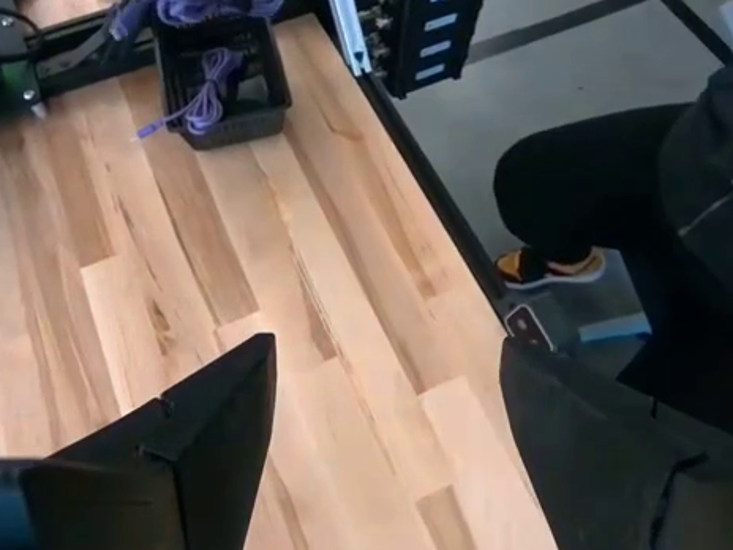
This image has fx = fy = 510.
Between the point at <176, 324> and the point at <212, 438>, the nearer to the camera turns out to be the point at <212, 438>.
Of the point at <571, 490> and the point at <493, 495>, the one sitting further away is the point at <493, 495>.
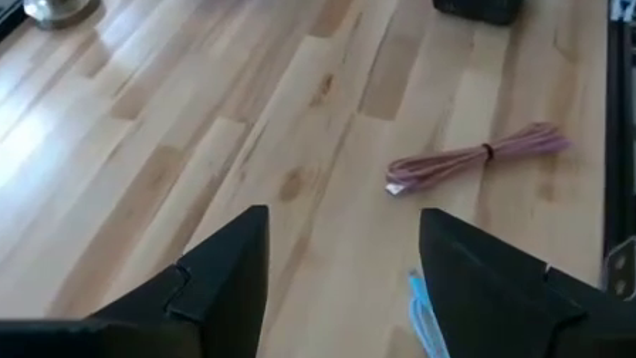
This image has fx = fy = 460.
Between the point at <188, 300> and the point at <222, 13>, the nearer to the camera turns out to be the point at <188, 300>.
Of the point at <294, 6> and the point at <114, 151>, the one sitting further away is the point at <294, 6>.
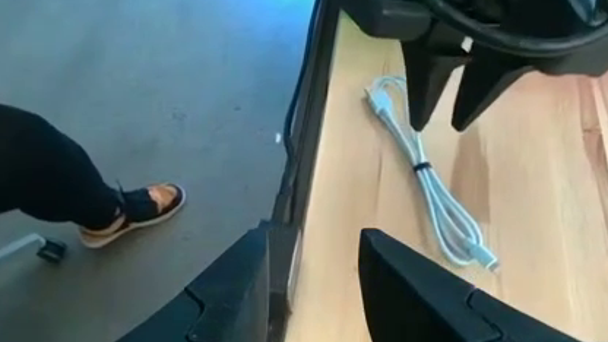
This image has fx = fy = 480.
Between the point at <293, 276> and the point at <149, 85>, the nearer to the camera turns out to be the point at <293, 276>.
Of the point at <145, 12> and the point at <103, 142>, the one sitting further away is the point at <145, 12>.
